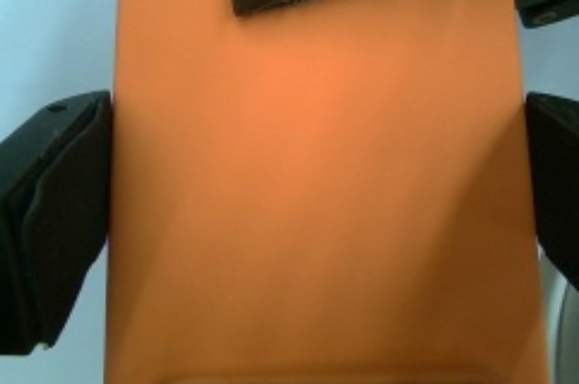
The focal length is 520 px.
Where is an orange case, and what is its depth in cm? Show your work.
Pixel: (323, 248)
Edges: (116, 122), (522, 122)
Size in pixels = 522 - 116 = 406 px
True size ≈ 6.7 cm
Distance = focal length · true size / size in pixels = 520 · 6.7 / 406 = 8.6 cm
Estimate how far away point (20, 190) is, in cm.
6.5
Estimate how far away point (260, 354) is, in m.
0.078
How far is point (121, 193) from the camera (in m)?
0.083
